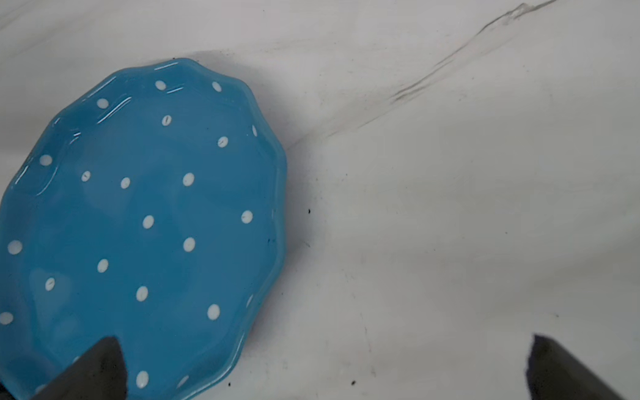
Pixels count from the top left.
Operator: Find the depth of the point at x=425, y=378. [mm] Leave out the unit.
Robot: 202
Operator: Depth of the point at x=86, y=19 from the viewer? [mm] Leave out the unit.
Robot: 330
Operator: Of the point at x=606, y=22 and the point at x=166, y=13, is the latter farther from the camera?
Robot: yes
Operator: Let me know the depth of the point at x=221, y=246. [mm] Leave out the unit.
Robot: 236
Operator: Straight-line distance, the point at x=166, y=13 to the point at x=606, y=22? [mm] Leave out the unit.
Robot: 297
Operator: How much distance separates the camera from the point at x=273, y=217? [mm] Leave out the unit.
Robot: 227
